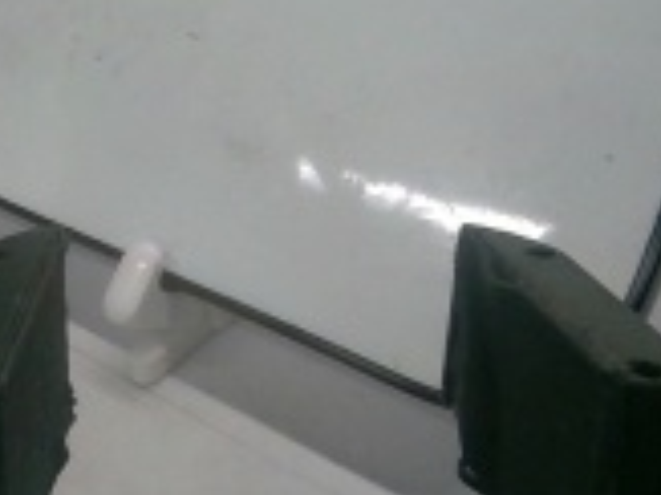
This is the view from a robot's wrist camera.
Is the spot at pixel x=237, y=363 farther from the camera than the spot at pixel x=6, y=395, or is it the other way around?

the spot at pixel x=237, y=363

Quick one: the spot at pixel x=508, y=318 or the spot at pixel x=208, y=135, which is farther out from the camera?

the spot at pixel x=208, y=135

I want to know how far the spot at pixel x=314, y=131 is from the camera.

21.8 cm

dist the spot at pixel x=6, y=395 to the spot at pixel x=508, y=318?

5.0 cm

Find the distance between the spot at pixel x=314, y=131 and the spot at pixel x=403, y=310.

5.1 cm

